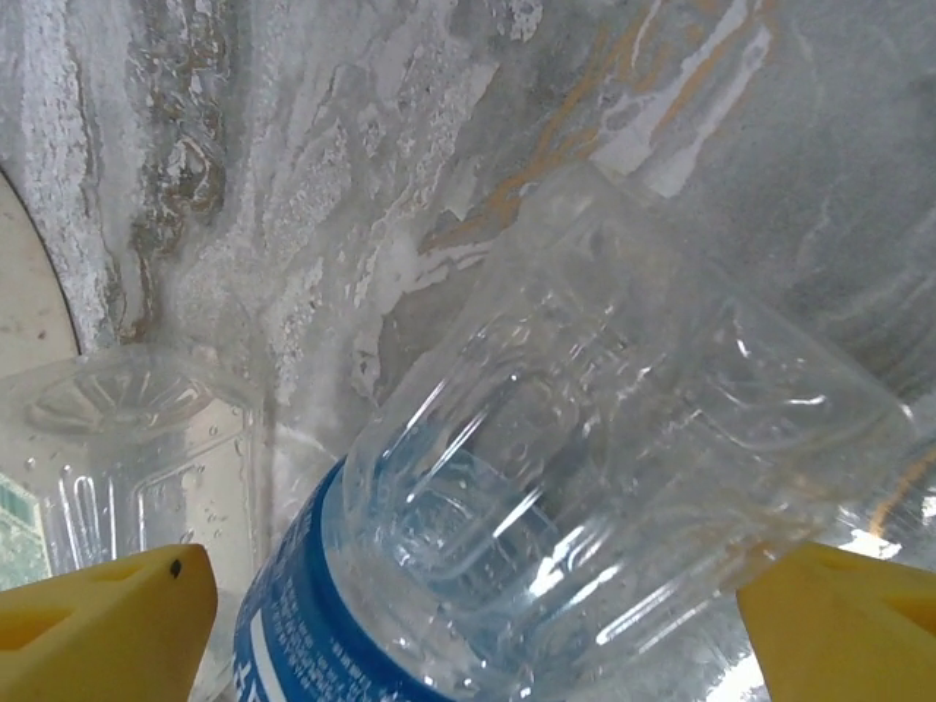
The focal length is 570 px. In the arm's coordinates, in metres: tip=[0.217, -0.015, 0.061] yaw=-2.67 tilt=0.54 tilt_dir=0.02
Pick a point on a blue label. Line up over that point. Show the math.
Blue label: pixel (303, 650)
Where the gripper would land: (544, 492)
Offset right in the picture ≈ -0.025 m
Offset up in the picture ≈ -0.013 m
Picture right, in the arm's axes = (cos(yaw), sin(yaw)) = (cos(-2.67), sin(-2.67)) = (-0.891, -0.454)
Picture up, in the arm's axes = (-sin(yaw), cos(yaw)) = (0.454, -0.891)
Move = offset right * picture right + offset up * picture up = -0.025 * (-0.891, -0.454) + (-0.013) * (0.454, -0.891) = (0.016, 0.023) m
Goal = tip + move = (0.217, -0.015) + (0.016, 0.023) = (0.233, 0.008) m
Length of the move = sqrt(0.016^2 + 0.023^2) = 0.028 m
Lined up before moving (within 0.02 m)? 0.028 >= 0.02, so no
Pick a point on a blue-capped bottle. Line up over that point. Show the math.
Blue-capped bottle: pixel (619, 432)
Where the gripper would land: (544, 492)
Offset right in the picture ≈ 0.014 m
Offset up in the picture ≈ 0.013 m
Picture right, in the arm's axes = (cos(yaw), sin(yaw)) = (cos(-2.67), sin(-2.67)) = (-0.891, -0.454)
Picture up, in the arm's axes = (-sin(yaw), cos(yaw)) = (0.454, -0.891)
Move = offset right * picture right + offset up * picture up = 0.014 * (-0.891, -0.454) + 0.013 * (0.454, -0.891) = (-0.007, -0.018) m
Goal = tip + move = (0.217, -0.015) + (-0.007, -0.018) = (0.210, -0.033) m
Length of the move = sqrt((-0.007)^2 + (-0.018)^2) = 0.019 m
Lined up before moving (within 0.02 m)? 0.019 < 0.02, so yes
